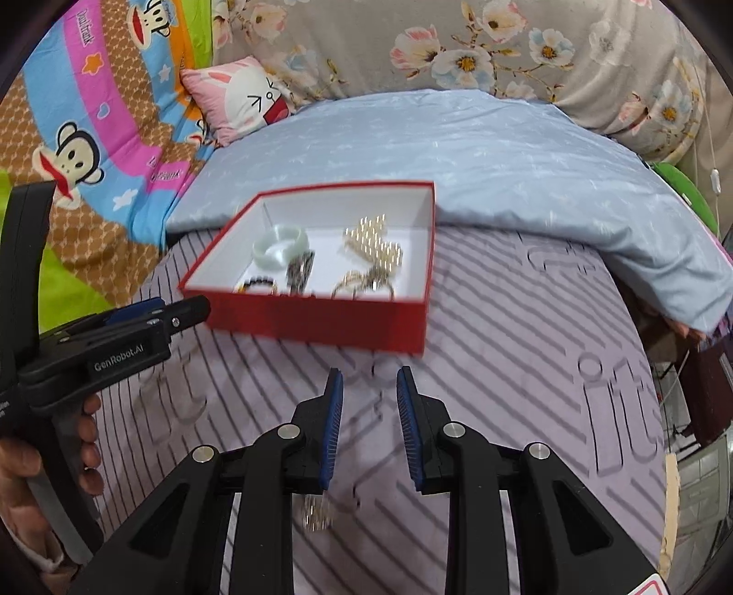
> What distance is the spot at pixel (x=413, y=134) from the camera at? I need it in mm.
518
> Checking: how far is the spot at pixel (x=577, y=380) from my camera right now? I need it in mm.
180
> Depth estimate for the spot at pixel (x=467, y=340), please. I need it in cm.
22.4
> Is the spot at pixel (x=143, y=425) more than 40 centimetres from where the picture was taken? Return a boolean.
false
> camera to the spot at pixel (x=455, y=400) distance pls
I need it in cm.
19.3
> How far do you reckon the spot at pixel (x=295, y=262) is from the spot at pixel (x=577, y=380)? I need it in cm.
29.9
